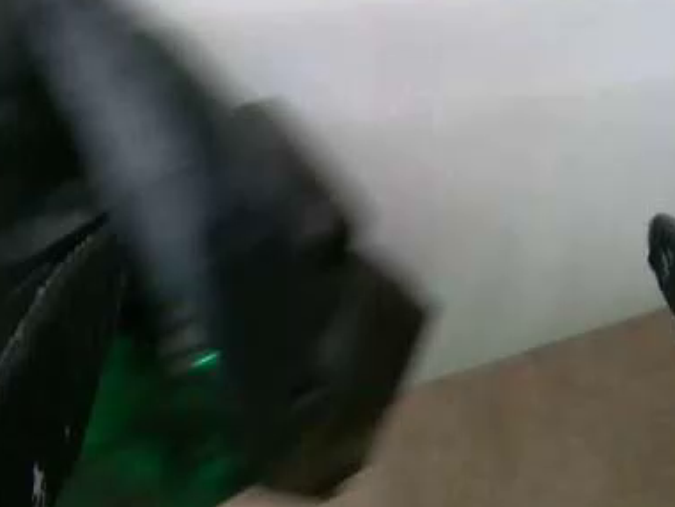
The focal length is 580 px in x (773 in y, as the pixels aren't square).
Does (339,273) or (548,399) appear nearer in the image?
(339,273)

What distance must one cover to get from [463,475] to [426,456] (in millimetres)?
44

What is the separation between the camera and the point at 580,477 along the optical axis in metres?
0.51

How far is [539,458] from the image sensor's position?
531 mm

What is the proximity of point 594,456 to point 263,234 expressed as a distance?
0.47m

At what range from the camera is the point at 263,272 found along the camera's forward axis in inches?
4.84

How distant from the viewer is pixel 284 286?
0.411ft

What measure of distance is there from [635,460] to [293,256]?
46.1 cm

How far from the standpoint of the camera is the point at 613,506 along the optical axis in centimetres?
48.2

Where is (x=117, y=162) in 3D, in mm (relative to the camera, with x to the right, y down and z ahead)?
(-46, -14, 118)

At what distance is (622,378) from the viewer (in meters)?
0.51

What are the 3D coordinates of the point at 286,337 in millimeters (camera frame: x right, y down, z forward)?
(-12, 14, 131)

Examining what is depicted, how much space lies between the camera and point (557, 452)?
1.719ft

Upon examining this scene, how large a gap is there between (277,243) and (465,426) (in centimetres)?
50.2

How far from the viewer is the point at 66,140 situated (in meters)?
0.12

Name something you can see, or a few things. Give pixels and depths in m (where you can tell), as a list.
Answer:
- trash bin (470, 48)
- blurred garbage bag (119, 188): 0.120 m

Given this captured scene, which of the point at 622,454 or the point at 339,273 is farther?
the point at 622,454
